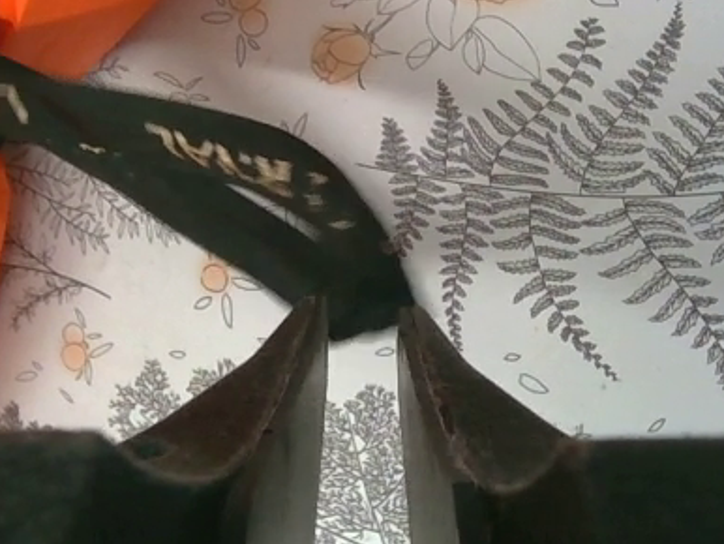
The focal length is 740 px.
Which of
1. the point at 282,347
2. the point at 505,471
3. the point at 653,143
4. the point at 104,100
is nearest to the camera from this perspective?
the point at 505,471

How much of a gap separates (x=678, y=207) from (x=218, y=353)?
145 mm

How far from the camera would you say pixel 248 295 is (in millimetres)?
236

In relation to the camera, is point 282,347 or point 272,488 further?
point 282,347

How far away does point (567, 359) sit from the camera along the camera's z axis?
0.206 m

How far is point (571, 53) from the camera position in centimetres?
20.2

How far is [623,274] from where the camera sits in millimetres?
201

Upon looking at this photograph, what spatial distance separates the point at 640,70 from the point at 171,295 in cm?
15.9

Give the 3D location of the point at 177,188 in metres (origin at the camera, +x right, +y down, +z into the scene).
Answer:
(-0.051, -0.023, 0.202)

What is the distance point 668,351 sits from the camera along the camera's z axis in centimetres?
19.8

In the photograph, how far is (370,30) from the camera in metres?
0.220

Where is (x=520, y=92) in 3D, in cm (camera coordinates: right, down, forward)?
(4.5, -5.1, 20.7)

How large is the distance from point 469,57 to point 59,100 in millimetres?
112

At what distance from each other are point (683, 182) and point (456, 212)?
0.062m

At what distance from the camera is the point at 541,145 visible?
206 mm

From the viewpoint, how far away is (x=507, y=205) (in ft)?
0.687

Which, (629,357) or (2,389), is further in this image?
(2,389)

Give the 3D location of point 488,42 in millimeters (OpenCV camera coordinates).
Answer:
(37, -66, 209)

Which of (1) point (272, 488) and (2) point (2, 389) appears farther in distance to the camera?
(2) point (2, 389)

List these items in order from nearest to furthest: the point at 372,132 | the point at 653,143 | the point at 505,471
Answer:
the point at 505,471, the point at 653,143, the point at 372,132

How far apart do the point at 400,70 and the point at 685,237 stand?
0.306 ft

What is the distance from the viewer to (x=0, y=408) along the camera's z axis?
0.881ft

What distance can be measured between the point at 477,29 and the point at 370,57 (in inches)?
1.30
